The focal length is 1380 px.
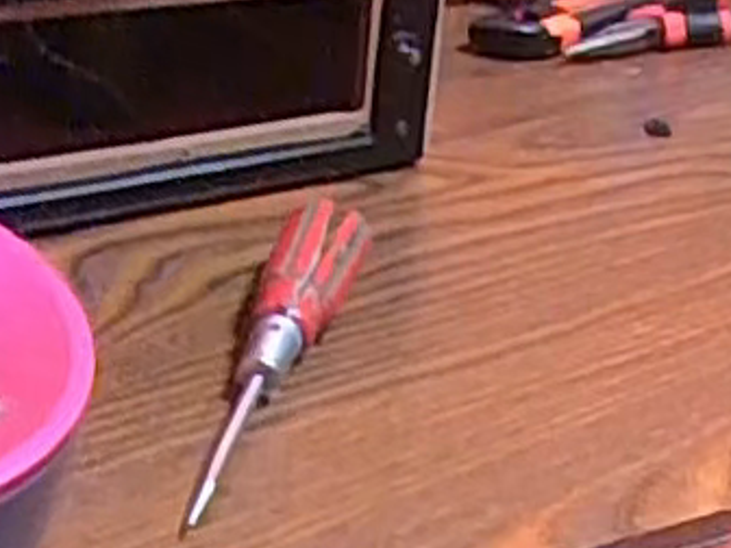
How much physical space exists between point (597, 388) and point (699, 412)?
29 millimetres

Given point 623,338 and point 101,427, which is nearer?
point 101,427

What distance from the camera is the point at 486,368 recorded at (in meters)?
0.394

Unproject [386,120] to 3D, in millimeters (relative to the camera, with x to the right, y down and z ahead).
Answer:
(8, -56, 505)

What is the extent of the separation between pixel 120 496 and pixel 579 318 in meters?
0.162

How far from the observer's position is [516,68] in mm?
653

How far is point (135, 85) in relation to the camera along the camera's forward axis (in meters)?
0.494

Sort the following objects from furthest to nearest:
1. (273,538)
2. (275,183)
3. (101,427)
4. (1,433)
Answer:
(275,183) → (101,427) → (273,538) → (1,433)

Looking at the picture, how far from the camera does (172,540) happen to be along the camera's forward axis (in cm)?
31.0

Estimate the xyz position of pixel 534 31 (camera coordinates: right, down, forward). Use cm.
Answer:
(8.3, -11.9, 67.1)

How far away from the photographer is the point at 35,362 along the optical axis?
189 millimetres

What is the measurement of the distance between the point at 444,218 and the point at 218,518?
192 millimetres

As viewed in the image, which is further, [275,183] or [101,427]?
[275,183]

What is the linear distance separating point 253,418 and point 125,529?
56 mm

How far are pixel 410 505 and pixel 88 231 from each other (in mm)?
163

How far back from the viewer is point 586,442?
360 mm

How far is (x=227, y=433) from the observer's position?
347 mm

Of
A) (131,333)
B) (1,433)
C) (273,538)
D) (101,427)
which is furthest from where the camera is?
(131,333)

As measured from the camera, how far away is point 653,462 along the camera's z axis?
13.97 inches

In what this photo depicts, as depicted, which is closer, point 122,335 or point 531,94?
point 122,335

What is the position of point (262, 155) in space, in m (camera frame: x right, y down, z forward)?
(-0.035, -0.041, 0.478)

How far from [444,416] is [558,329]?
66 mm

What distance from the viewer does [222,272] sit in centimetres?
43.0
